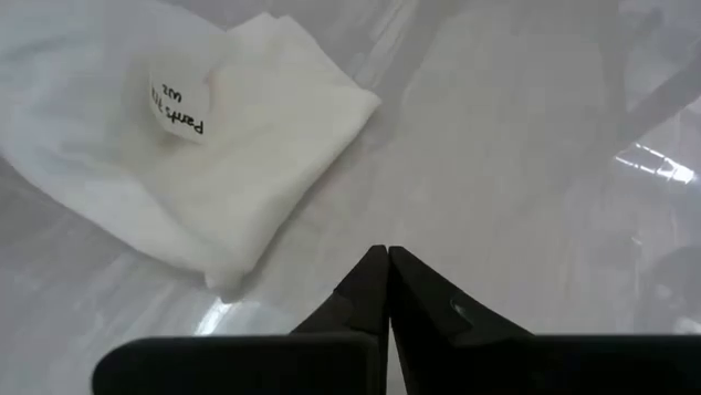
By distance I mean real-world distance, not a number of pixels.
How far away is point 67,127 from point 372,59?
8.24 inches

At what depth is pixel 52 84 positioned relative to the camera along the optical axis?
222 mm

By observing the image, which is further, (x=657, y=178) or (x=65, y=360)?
(x=657, y=178)

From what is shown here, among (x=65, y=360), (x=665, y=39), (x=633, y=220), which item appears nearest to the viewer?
(x=65, y=360)

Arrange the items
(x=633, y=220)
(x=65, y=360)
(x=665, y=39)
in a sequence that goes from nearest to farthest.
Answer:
(x=65, y=360) < (x=633, y=220) < (x=665, y=39)

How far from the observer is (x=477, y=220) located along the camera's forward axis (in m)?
0.226

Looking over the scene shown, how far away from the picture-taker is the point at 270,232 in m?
0.199

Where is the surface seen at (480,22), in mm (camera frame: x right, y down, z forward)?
(120, -161, 329)

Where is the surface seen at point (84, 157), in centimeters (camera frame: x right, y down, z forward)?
(-15.3, -2.3, 20.5)

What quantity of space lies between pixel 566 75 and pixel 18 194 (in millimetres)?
402

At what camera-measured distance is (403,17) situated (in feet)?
1.038

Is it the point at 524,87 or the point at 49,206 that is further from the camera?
the point at 524,87

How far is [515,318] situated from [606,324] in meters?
0.057

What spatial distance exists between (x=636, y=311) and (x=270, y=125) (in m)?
0.254

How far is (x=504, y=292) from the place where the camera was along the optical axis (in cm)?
20.5

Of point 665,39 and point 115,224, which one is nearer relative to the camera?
point 115,224

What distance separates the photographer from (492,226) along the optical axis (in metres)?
0.226

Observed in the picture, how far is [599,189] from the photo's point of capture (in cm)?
25.3

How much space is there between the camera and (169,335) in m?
0.177

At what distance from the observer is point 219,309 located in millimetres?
180

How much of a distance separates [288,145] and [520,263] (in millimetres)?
161

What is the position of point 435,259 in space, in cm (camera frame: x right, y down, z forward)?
(5.0, 3.6, 20.9)

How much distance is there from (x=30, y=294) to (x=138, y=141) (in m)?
0.097
